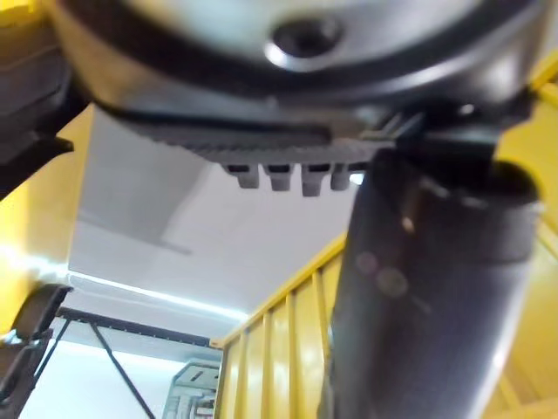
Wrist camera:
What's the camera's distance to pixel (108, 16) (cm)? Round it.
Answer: 4 centimetres
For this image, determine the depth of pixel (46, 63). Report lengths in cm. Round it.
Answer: 12 centimetres
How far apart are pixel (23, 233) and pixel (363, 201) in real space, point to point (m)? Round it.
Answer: 0.61 metres
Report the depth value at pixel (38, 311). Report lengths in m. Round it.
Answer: 0.58 metres
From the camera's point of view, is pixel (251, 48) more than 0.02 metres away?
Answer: yes
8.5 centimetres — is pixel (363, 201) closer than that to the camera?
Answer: yes
